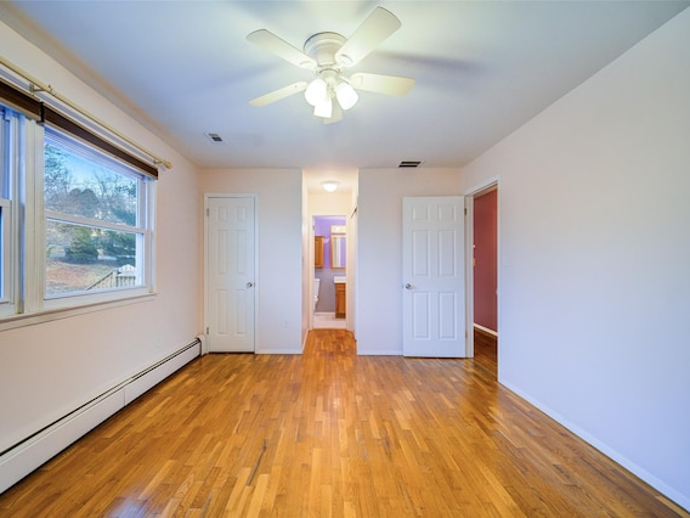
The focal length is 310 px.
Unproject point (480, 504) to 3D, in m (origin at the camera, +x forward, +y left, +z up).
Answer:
(1.60, -0.67, -1.23)

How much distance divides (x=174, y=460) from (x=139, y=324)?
1.35 metres

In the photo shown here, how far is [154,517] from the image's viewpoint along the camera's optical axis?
1.42 m

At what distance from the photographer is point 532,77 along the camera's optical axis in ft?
7.12

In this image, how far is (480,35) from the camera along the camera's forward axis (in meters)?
1.76

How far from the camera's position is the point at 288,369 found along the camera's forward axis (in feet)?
11.6

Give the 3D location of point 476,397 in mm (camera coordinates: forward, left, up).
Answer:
(2900, -1189, -1256)

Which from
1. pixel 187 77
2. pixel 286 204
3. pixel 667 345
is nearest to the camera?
pixel 667 345

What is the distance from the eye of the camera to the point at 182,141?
3166 millimetres

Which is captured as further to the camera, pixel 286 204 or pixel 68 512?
pixel 286 204

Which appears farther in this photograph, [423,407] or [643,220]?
[423,407]

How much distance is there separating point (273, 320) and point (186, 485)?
2542 mm

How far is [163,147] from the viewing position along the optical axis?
3162mm

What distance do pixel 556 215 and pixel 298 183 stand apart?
2872mm

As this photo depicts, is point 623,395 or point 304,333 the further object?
point 304,333

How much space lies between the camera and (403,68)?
205 centimetres

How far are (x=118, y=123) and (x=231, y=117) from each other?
899 mm

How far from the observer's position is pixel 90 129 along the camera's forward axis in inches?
83.6

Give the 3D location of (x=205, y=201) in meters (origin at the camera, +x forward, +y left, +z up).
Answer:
(4.10, 1.90, 0.78)

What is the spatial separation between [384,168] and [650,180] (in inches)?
108

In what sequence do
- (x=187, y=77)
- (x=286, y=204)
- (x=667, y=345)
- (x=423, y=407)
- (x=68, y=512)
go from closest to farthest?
(x=68, y=512), (x=667, y=345), (x=187, y=77), (x=423, y=407), (x=286, y=204)

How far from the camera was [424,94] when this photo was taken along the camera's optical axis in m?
2.35

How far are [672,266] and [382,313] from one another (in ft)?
9.35
